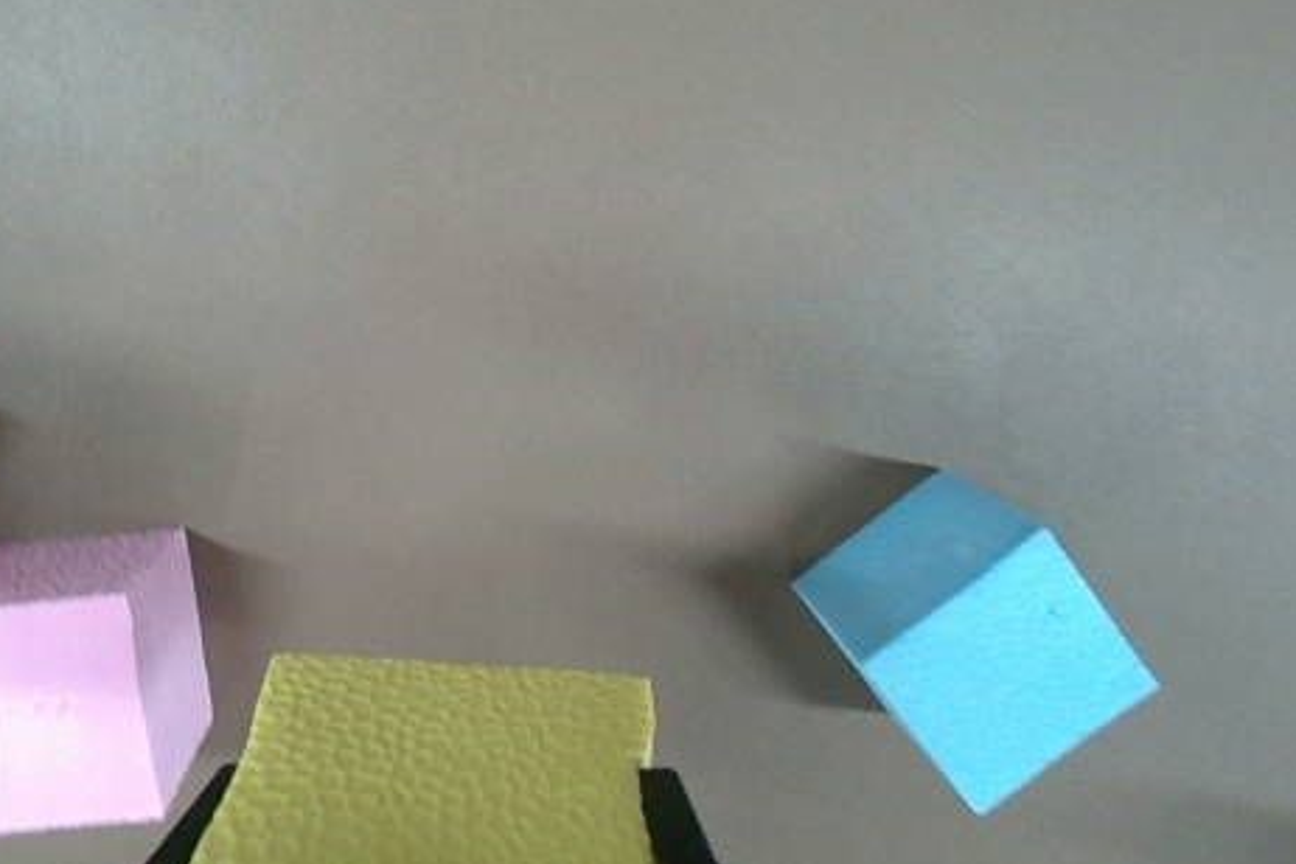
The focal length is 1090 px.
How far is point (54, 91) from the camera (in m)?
0.298
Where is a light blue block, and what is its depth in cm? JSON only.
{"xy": [957, 604], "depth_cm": 28.1}
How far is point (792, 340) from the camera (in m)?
0.325
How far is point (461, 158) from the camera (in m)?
0.308
